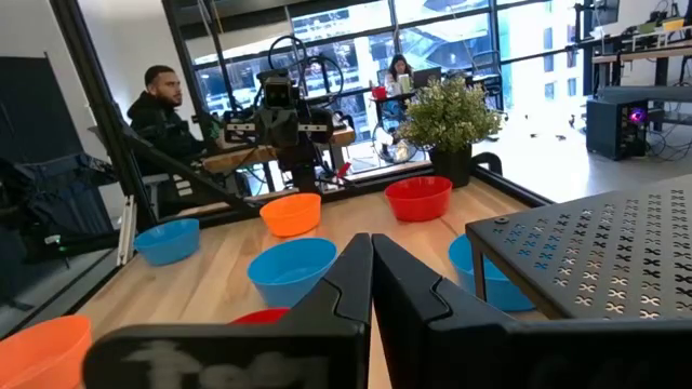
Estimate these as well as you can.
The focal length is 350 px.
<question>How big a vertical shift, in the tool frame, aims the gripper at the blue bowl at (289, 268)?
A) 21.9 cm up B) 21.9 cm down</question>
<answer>B</answer>
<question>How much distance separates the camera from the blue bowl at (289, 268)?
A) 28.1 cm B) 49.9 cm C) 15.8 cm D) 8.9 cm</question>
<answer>B</answer>
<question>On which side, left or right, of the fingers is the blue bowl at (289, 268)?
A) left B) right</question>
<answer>A</answer>
